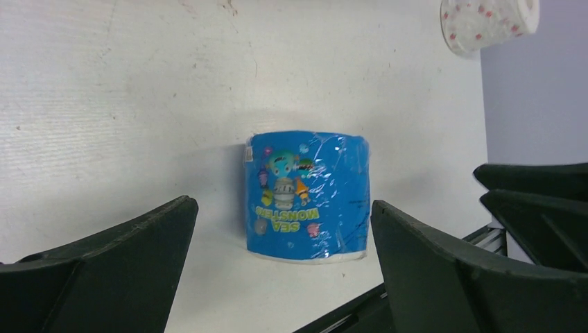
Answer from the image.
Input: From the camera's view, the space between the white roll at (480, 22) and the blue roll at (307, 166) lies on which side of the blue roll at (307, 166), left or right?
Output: right
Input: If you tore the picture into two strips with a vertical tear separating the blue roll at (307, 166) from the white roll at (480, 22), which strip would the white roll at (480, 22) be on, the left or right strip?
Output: right
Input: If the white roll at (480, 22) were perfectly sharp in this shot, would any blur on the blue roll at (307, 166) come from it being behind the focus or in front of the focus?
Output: in front of the focus
